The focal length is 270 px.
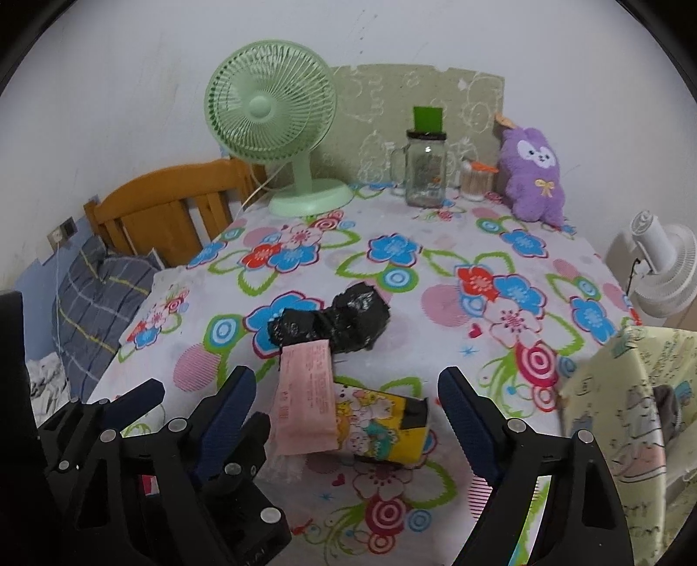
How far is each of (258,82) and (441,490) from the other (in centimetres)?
49.1

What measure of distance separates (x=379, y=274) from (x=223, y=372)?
0.667 ft

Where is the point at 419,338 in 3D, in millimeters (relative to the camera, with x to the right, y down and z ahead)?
(67, 36, 240)

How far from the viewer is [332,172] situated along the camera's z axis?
57.7 cm

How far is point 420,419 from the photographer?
0.159m

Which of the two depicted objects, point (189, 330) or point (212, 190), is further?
point (212, 190)

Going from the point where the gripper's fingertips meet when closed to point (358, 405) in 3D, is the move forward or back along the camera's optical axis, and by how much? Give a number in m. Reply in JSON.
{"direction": "forward", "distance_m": 0.043}

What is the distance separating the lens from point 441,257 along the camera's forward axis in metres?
0.330

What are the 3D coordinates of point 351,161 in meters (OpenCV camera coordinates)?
(0.011, -0.310, 0.551)

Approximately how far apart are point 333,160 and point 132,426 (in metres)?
0.608

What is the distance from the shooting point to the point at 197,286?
333 mm

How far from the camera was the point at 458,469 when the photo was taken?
147mm

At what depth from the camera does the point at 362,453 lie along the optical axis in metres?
0.148

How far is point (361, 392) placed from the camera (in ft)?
0.582

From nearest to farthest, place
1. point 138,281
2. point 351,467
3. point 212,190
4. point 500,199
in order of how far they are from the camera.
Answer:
point 351,467
point 500,199
point 212,190
point 138,281

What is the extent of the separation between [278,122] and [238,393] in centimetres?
37.2

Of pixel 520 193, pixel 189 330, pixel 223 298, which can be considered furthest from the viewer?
pixel 520 193

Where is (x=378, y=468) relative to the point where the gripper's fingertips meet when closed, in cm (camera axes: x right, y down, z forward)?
(2.1, 8.0, 2.7)

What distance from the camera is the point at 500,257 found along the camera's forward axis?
322mm

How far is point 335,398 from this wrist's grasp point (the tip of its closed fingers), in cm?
5.4

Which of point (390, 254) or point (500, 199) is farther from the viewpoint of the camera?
point (500, 199)

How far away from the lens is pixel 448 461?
153 millimetres

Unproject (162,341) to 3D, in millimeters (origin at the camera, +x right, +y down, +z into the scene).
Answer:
(-217, 51, 261)

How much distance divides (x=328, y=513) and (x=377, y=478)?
4.2 centimetres

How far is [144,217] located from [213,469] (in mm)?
975

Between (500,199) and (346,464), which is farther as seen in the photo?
(500,199)

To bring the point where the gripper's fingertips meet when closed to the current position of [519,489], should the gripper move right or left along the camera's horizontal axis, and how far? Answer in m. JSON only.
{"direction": "right", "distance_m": 0.042}
